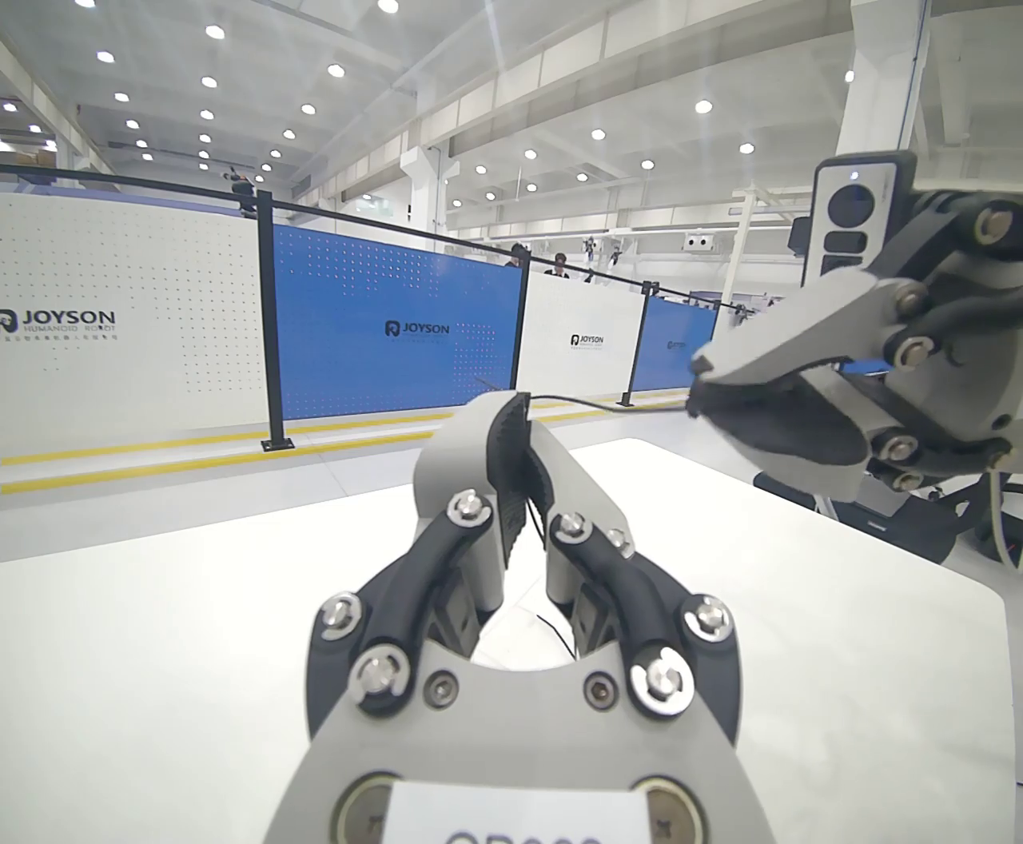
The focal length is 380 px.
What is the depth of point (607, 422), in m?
3.110
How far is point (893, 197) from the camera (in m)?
0.143
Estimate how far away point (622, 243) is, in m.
5.892
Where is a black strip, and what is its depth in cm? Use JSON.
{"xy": [264, 201], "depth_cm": 142.5}
